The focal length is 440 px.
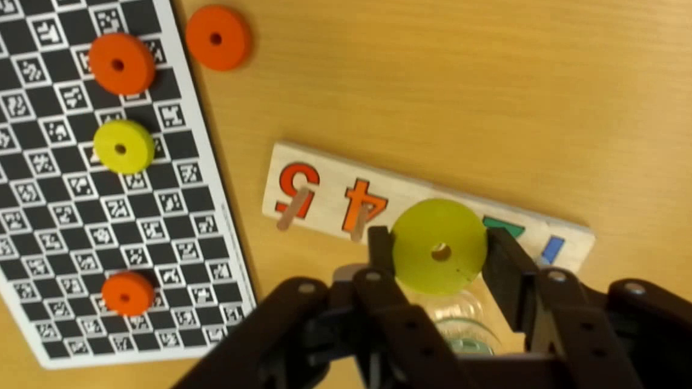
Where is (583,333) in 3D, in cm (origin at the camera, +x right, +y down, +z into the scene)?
(5.1, 3.0, 9.3)

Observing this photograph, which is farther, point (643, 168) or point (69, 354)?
point (69, 354)

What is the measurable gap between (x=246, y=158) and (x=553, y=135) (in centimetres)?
19.7

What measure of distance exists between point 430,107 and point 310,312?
7.47 inches

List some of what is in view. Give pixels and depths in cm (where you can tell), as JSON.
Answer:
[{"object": "clear cup", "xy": [469, 334]}, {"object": "yellow disc", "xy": [421, 222], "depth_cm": 15.6}]

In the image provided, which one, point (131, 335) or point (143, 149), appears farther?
point (131, 335)

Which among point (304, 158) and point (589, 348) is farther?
point (304, 158)

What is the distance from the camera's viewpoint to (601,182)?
27.4cm

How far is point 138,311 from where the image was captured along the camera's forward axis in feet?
1.120

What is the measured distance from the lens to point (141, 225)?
0.322 metres

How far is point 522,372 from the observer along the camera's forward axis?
0.091 metres

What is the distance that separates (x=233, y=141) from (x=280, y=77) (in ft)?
0.181

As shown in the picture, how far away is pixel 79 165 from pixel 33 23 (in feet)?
0.296

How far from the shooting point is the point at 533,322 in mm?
124

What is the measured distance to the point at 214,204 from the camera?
31.2 centimetres

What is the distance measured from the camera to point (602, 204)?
0.280 metres

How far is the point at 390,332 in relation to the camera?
94 millimetres

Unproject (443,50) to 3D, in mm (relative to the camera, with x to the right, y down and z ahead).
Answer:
(56, -83, 255)
